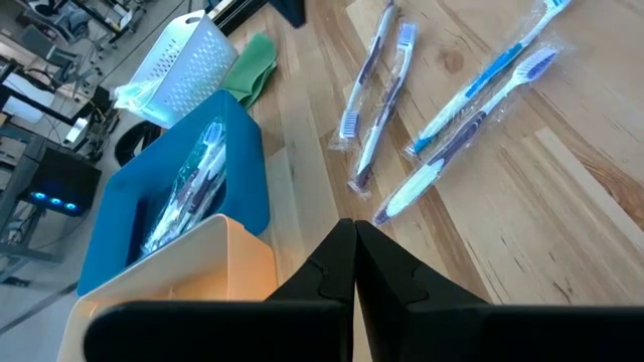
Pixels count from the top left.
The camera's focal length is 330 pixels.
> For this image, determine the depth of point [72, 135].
141.4 inches
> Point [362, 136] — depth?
12.7 inches
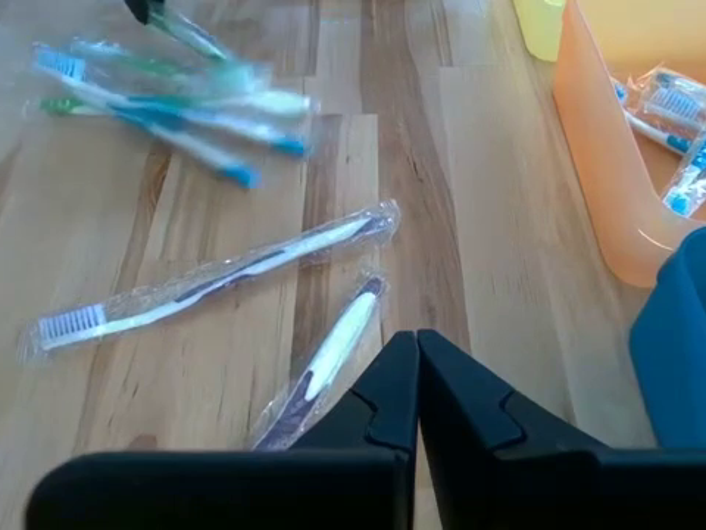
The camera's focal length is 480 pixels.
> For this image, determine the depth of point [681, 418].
7.0 inches
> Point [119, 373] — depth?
9.1 inches
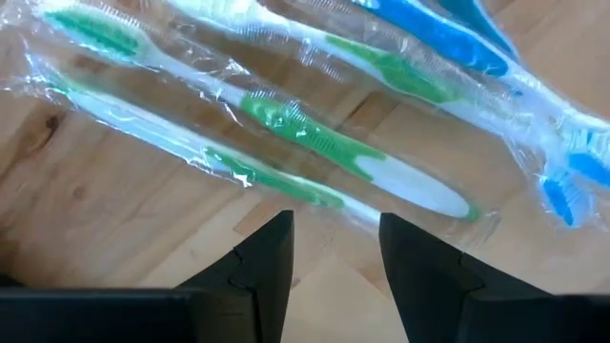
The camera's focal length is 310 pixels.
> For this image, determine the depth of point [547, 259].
6.8 inches
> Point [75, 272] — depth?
5.4 inches
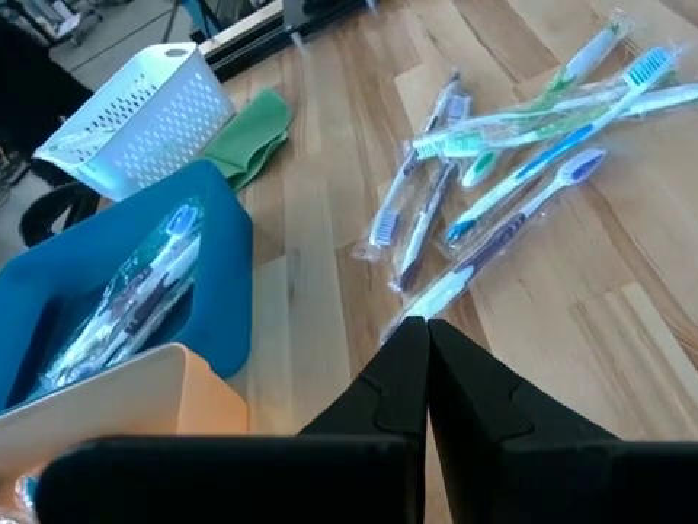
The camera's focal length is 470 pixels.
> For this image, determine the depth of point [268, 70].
24.7 inches
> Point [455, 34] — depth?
18.5 inches
